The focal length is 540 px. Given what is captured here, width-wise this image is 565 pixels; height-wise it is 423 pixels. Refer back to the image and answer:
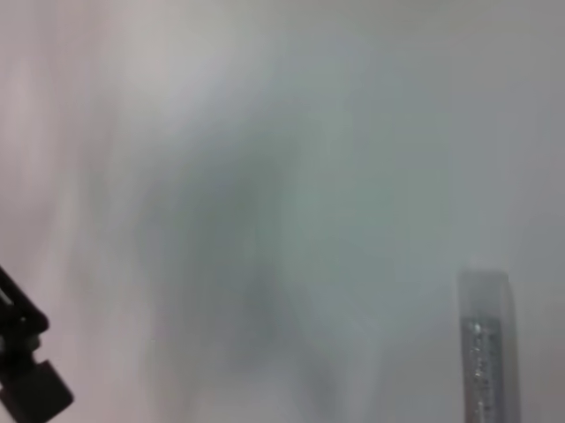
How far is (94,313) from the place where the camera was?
0.327 meters

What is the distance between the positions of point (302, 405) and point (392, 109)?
15.0 cm

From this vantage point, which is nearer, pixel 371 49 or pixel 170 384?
pixel 371 49

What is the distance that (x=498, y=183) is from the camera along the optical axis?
0.743 feet

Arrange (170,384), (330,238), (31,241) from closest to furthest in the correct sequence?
1. (330,238)
2. (170,384)
3. (31,241)

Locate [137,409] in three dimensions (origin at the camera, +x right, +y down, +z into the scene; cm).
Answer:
(-8.0, 11.3, 31.3)

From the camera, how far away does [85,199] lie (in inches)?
12.98

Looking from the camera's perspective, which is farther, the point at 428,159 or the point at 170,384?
the point at 170,384

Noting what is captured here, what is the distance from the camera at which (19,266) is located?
0.355 meters

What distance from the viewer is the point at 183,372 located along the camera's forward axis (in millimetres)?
299

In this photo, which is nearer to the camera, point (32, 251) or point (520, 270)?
point (520, 270)

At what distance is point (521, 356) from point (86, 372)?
0.244m

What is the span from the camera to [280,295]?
0.892 feet

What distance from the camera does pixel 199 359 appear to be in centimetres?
29.4

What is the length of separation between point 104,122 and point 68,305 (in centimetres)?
11.5

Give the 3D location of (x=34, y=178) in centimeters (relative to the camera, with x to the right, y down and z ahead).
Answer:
(-15.5, -2.3, 34.8)

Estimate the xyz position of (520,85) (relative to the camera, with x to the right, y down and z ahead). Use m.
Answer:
(0.100, -0.053, 0.223)

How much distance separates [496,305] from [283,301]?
0.099 meters

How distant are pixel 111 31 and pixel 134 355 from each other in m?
0.191

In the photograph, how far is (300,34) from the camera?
0.266 meters

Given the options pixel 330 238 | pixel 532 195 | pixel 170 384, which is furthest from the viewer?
pixel 170 384

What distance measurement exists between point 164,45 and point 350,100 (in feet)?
0.381

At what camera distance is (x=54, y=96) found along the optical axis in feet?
1.115
